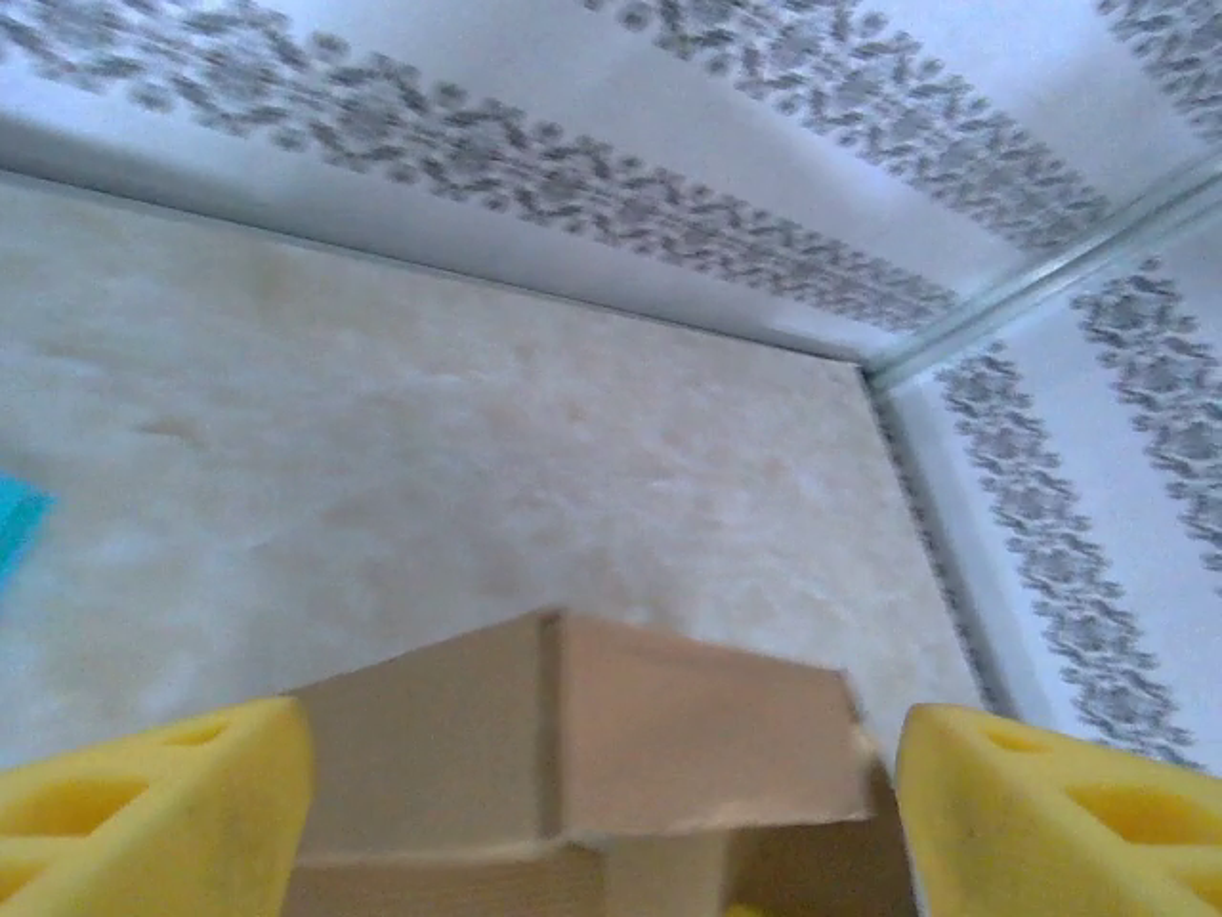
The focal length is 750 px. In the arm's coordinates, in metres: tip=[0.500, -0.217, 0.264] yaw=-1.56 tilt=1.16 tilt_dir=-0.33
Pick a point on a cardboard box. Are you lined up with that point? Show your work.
Cardboard box: at (548, 763)
Going straight down, the gripper lands at: (165, 871)
Error right in the image ≈ 0.036 m
Error up in the image ≈ 0.013 m
Image right, in the arm's axes = (cos(yaw), sin(yaw)) = (cos(-1.56), sin(-1.56)) = (0.011, -1.000)
Image up, in the arm's axes = (-sin(yaw), cos(yaw)) = (1.000, 0.011)
Move = error right × image right + error up × image up = 0.036 × (0.011, -1.000) + 0.013 × (1.000, 0.011) = (0.013, -0.036) m
Target = tip + move = (0.500, -0.217) + (0.013, -0.036) = (0.513, -0.253) m
Distance to move = √(0.013² + (-0.036)²) = 0.038 m
Lined up (within 0.02 m)? 0.038 ≥ 0.02, so no
